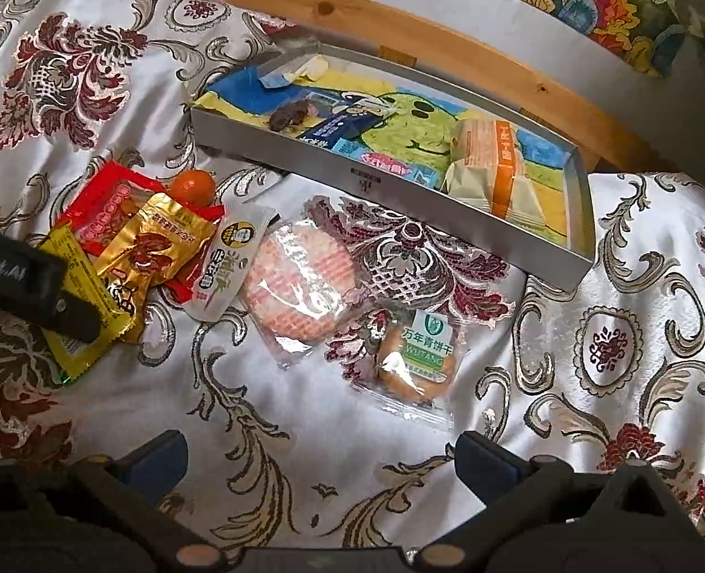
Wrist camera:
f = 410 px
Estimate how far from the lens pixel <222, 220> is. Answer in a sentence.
That's 26.6 cm.

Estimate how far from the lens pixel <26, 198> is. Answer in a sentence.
That's 23.7 cm.

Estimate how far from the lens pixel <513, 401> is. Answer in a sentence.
That's 25.1 cm.

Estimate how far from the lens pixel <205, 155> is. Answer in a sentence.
That's 36.2 cm.

